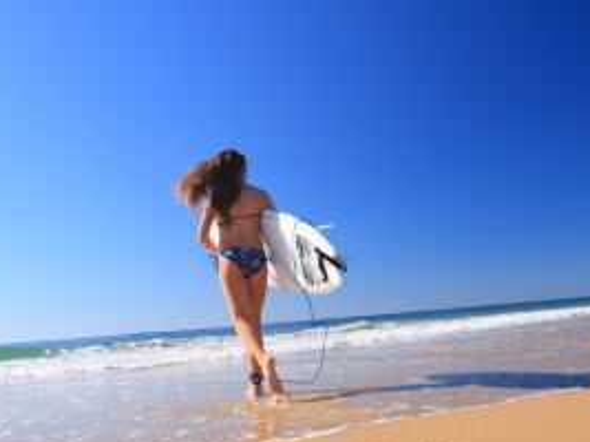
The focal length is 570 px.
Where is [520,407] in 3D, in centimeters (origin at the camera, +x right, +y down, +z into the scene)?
(136, 114, 342)

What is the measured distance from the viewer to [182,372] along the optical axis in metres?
8.49

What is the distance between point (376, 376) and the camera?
5.83 m

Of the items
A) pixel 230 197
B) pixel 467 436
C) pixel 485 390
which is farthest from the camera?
pixel 230 197

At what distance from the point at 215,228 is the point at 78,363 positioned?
888cm

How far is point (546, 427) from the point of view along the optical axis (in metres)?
2.82

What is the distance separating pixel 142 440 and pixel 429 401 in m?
2.01

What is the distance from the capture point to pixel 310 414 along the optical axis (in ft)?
12.9

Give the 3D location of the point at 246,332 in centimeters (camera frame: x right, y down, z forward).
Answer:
(-42, 98, 486)

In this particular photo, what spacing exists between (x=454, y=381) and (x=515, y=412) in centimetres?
172

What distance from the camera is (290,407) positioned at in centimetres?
430

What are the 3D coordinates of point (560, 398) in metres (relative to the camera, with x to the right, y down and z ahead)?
(1.69, 1.15, 3.60)

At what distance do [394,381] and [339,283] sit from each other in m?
1.06

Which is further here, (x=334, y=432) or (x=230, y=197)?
(x=230, y=197)

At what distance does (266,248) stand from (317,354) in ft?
16.1

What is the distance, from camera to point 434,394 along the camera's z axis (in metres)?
4.38

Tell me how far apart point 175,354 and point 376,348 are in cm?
525

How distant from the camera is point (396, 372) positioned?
6.06m

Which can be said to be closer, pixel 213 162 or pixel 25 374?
pixel 213 162

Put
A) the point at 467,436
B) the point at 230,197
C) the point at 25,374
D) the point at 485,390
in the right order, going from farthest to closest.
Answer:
1. the point at 25,374
2. the point at 230,197
3. the point at 485,390
4. the point at 467,436

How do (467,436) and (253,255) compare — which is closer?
(467,436)

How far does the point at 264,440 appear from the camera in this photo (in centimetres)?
319

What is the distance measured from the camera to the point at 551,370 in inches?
205
